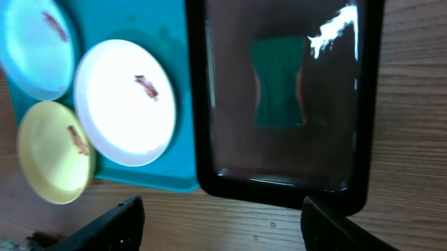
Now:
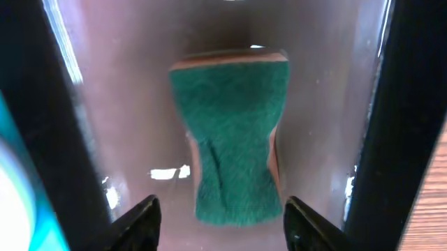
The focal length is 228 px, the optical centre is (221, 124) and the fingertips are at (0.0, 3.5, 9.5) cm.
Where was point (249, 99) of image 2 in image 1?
[284, 55]
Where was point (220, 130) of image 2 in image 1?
[270, 71]
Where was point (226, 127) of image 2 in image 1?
[273, 70]
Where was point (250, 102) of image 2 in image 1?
[284, 57]
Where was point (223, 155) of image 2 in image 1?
[270, 84]
